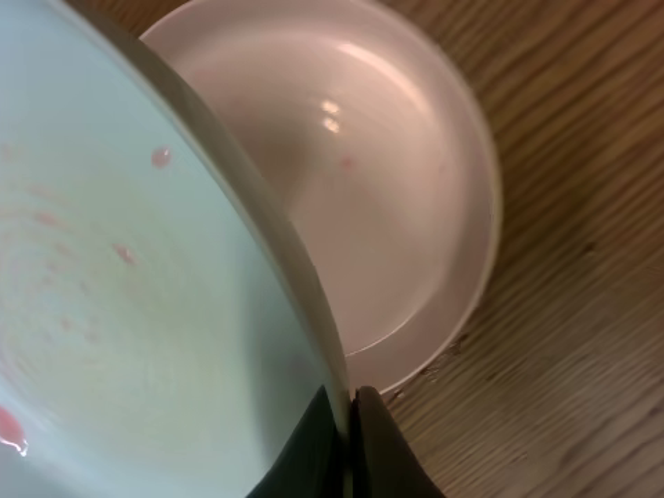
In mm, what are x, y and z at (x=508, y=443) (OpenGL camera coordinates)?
(87, -96, -217)

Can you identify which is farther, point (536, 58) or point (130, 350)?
point (536, 58)

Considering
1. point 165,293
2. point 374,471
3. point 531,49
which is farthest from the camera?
point 531,49

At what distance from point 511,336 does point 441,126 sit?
0.102 metres

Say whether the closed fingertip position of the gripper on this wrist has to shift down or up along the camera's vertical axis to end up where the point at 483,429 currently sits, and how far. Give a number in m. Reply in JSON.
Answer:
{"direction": "down", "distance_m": 0.055}

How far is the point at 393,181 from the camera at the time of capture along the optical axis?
201 mm

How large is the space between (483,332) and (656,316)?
7.5 cm

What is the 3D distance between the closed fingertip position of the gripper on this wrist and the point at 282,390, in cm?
1.9

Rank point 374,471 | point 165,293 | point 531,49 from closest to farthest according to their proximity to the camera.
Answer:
point 374,471, point 165,293, point 531,49

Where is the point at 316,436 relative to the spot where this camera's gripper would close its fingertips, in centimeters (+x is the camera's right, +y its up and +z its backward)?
(-0.5, 0.5, 2.5)

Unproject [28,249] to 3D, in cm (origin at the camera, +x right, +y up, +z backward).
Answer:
(-8.6, 0.0, -12.9)

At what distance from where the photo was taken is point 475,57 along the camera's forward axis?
0.620 ft

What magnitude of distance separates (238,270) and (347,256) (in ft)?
0.377

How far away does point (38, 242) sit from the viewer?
126mm

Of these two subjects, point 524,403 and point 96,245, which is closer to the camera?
point 96,245

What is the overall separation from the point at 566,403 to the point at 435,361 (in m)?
0.064

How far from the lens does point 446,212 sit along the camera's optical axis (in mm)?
198

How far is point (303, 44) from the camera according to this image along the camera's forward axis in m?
0.194

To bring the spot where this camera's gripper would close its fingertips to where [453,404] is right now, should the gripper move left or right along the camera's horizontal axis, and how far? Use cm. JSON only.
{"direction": "right", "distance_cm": 5.7}

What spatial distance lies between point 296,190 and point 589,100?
0.133 meters

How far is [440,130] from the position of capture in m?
0.190

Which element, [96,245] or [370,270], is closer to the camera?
[96,245]

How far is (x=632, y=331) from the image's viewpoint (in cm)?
19.6

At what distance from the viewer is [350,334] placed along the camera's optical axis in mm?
218

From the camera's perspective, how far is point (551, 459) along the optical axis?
0.705 ft

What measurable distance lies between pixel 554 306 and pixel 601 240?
36 mm

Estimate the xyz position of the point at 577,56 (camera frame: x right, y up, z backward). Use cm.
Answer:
(10.2, 8.0, -18.1)
